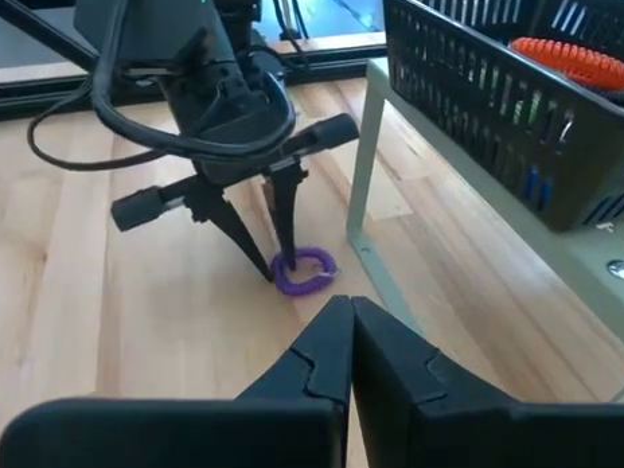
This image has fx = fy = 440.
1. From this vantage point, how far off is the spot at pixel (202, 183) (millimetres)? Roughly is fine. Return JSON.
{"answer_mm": 308}
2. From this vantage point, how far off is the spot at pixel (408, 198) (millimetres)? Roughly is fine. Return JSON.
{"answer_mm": 424}
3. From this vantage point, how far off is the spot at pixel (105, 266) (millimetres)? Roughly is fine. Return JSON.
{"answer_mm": 354}
